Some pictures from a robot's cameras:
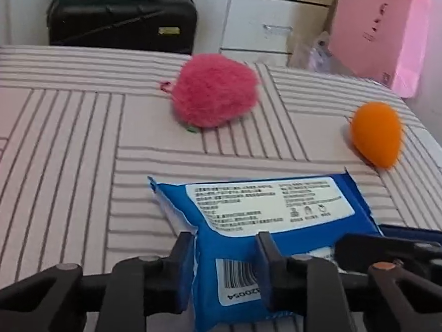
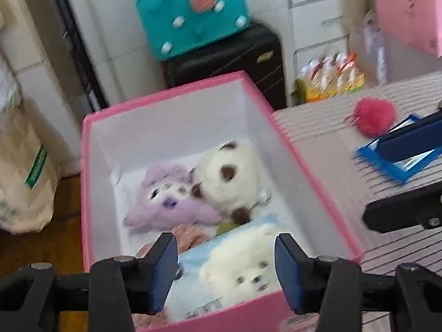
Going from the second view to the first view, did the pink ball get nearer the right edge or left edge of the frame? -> Left edge
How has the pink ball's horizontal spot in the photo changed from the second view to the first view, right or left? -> Left
